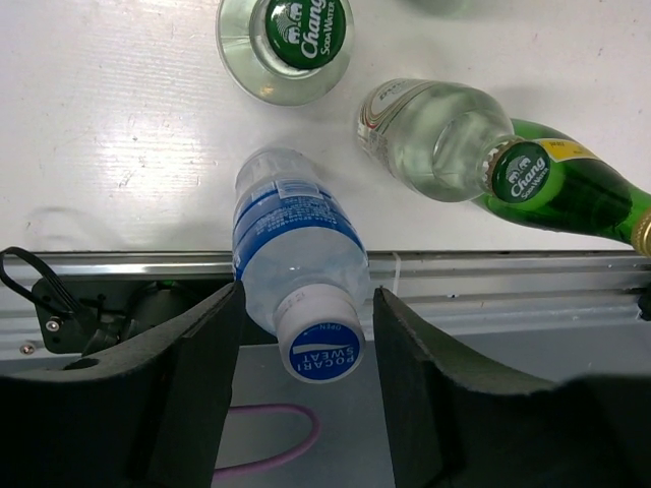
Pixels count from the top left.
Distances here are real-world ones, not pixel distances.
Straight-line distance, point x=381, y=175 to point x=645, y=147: 25.9 centimetres.
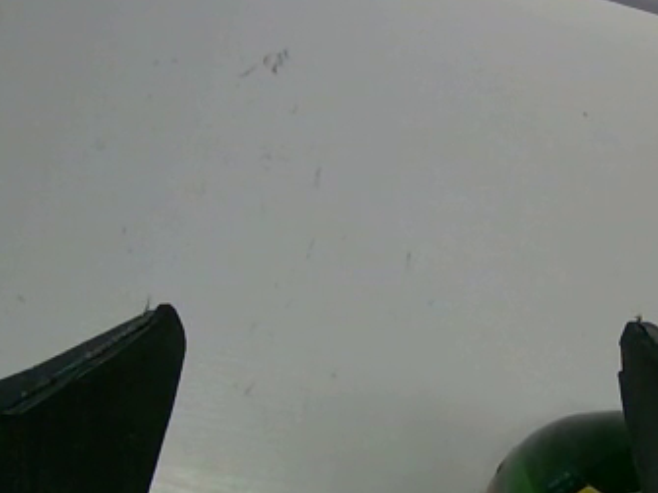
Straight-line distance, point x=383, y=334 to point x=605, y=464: 18.7 centimetres.
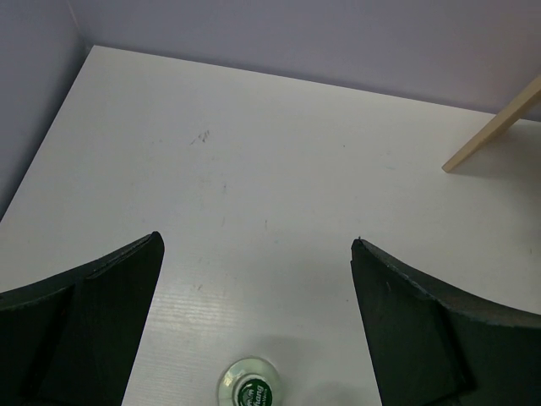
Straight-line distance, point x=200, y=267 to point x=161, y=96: 32.5 centimetres.
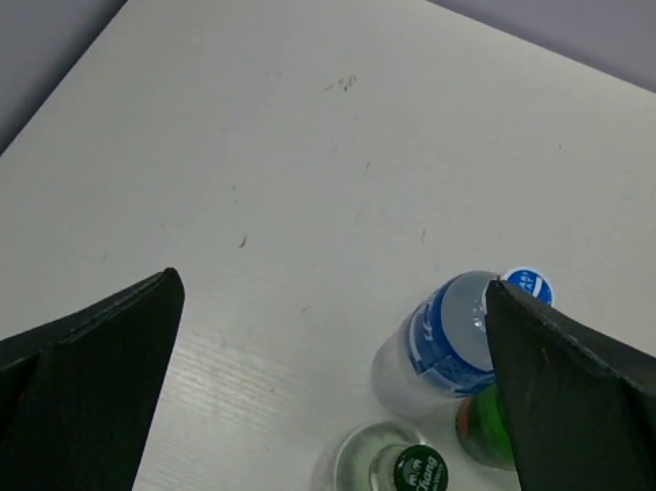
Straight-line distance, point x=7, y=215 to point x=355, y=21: 40.7 centimetres.
